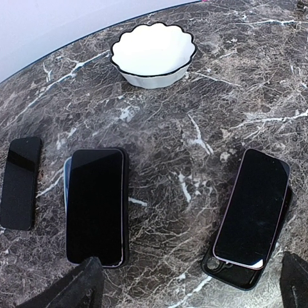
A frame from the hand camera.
The small black slab located at (20, 182) sits on which side of the fingers, left or right? Tell me briefly.
Confirmed: left.
how much do i slide the jaws over and up or down so they're lined up on the black phone case located at (244, 276)
Answer in a sentence.
I'd say 67 mm to the right and 146 mm down.
Estimate the left/right move needed to align the gripper with the dark-screened phone located at (255, 204). Tell me briefly.
Should be 80 mm to the right.
